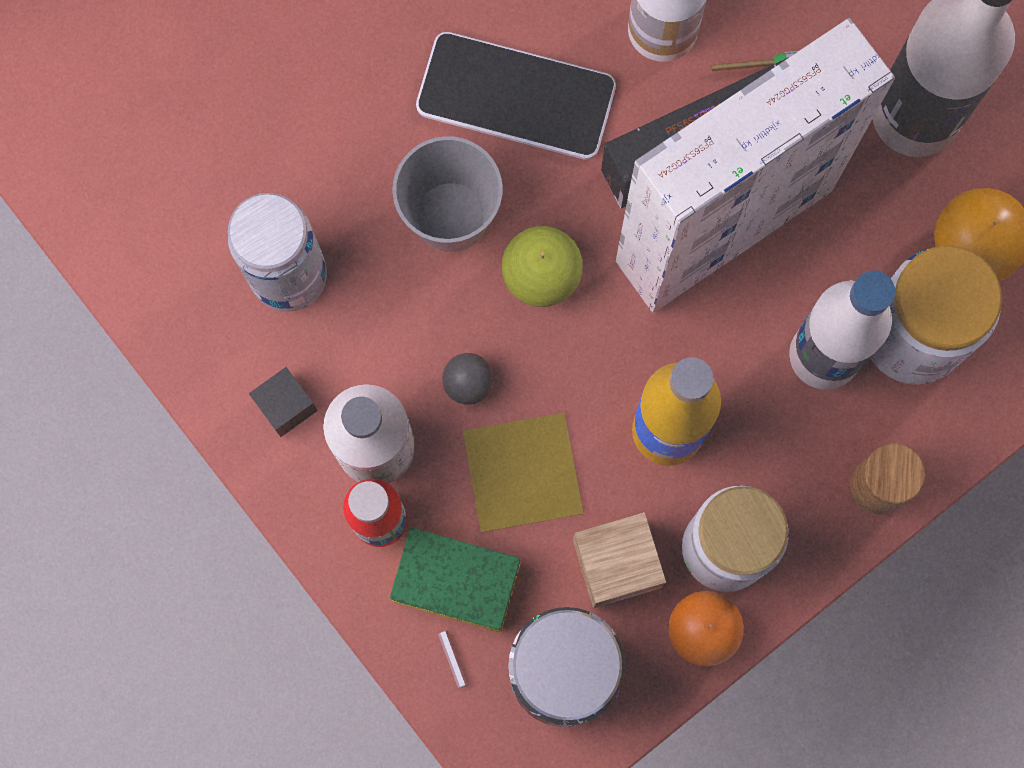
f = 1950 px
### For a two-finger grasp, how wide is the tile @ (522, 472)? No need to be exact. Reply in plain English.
The physical width of the tile @ (522, 472) comes out to 8 centimetres.

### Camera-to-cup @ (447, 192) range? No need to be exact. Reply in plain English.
The distance between the lens and the cup @ (447, 192) is 166 centimetres.

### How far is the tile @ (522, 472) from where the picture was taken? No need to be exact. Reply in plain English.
From where the picture was taken, the tile @ (522, 472) is about 161 centimetres away.

